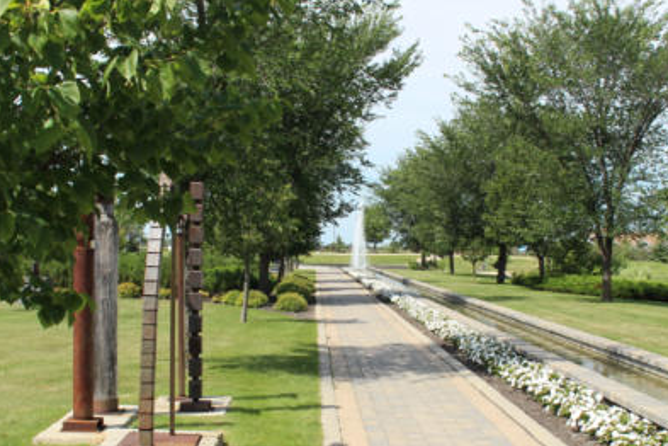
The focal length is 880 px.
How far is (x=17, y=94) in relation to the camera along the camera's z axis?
3043 millimetres

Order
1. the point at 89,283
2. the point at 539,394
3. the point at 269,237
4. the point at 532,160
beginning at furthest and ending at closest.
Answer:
the point at 532,160 → the point at 269,237 → the point at 539,394 → the point at 89,283

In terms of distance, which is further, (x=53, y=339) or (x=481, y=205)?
(x=481, y=205)

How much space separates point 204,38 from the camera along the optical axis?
3601mm

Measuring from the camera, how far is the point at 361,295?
36588 millimetres

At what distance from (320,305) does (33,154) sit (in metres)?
27.2

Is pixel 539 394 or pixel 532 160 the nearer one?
pixel 539 394

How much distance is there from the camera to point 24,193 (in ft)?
11.0

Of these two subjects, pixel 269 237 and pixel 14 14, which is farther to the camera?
pixel 269 237

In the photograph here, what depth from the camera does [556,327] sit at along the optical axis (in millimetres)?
21527

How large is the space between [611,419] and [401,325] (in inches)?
555

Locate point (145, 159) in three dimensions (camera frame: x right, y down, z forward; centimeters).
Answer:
(-73, -24, 352)

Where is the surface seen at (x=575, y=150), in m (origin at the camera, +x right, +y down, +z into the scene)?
(9.04, -2.67, 32.94)

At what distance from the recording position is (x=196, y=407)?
10.4 metres

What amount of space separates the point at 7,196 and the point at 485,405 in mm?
9073

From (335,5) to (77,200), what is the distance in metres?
13.6

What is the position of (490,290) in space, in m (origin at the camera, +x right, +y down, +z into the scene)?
(7.26, 3.12, 40.31)

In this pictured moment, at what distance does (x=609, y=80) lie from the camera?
3206cm

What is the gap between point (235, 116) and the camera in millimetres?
3789

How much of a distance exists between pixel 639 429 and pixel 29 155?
6913mm

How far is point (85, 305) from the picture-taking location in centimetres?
367

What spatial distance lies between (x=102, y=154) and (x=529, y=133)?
109 ft

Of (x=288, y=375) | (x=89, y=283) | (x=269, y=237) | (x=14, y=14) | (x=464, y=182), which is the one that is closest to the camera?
(x=14, y=14)
